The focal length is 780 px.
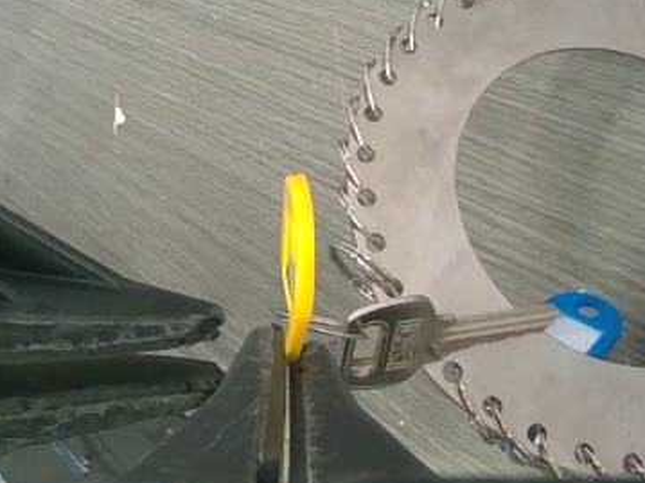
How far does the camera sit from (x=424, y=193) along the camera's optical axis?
189mm

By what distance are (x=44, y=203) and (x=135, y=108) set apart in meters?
0.086

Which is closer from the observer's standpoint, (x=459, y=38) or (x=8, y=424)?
(x=8, y=424)

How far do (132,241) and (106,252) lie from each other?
2.0 cm

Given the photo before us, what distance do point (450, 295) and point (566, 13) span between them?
0.280 feet

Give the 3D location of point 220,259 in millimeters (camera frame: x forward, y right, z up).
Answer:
(349, -46, -8)

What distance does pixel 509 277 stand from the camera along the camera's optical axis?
0.264m

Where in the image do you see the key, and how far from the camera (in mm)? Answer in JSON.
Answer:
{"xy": [387, 343], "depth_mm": 169}

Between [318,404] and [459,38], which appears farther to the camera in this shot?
[459,38]

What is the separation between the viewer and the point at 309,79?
338mm

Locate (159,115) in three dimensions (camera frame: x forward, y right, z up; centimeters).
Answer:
(39.7, -8.4, 6.4)

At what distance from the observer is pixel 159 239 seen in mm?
378

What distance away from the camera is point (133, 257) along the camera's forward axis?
0.387 meters

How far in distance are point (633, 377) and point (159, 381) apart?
112 mm

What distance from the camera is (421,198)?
0.617ft

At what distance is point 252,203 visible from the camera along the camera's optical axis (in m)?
0.344

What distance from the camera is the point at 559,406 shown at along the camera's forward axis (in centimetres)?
18.2

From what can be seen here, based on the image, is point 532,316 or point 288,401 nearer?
point 288,401
